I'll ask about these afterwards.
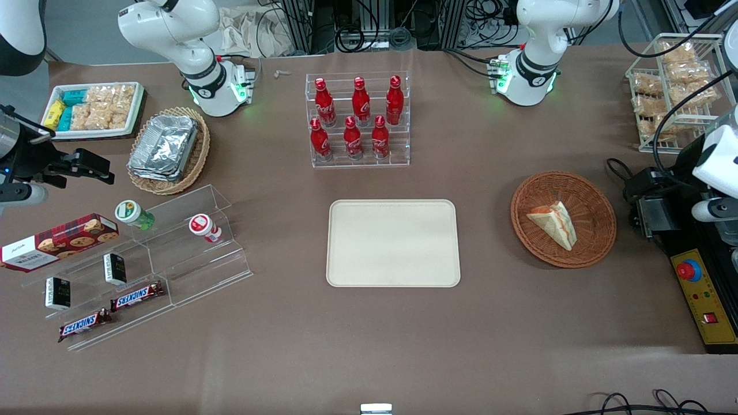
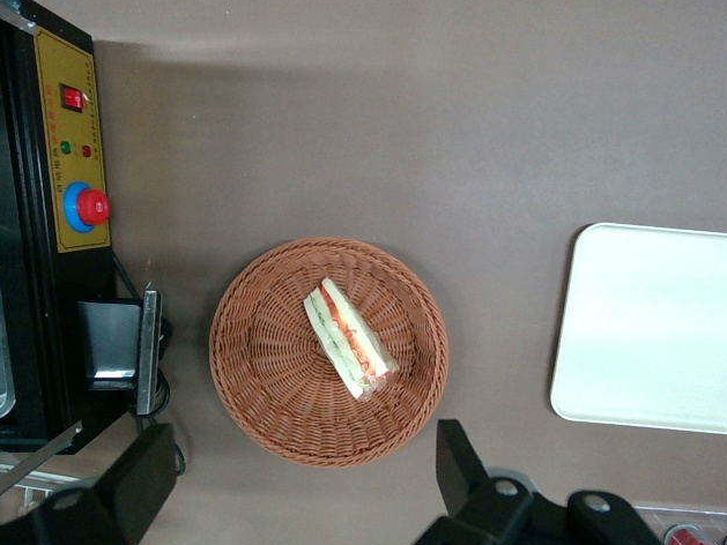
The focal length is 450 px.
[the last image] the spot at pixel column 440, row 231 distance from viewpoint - 0.573 metres
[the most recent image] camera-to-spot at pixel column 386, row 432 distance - 0.576 metres
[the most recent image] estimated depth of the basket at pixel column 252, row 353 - 0.595 metres
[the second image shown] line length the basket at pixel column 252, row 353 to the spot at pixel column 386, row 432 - 0.204 metres
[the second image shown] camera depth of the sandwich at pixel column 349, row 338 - 0.499 metres
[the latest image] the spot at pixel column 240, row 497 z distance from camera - 0.639 metres
